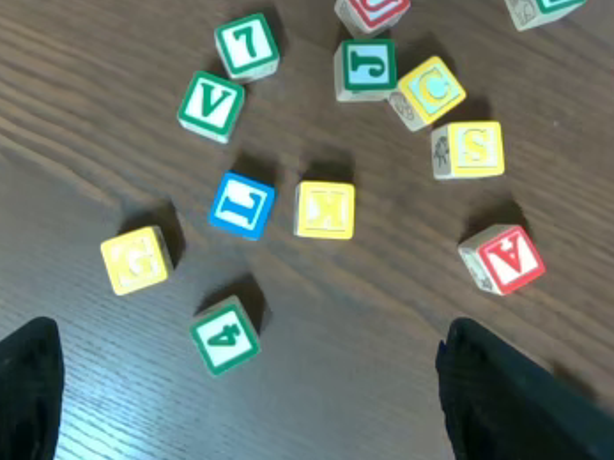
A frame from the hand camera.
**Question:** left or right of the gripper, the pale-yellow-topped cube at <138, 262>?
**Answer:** The pale-yellow-topped cube at <138, 262>? left.

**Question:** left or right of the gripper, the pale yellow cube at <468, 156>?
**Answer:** The pale yellow cube at <468, 156>? right.

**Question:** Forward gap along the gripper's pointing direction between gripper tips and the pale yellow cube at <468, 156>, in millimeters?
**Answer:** 216 mm in the pointing direction.

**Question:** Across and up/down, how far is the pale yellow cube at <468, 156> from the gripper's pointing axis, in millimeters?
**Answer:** Go 124 mm right and 73 mm down.

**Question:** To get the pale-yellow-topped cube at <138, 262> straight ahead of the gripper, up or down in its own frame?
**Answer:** The gripper should go down.

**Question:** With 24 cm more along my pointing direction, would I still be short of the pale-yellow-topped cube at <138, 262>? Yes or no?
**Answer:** no

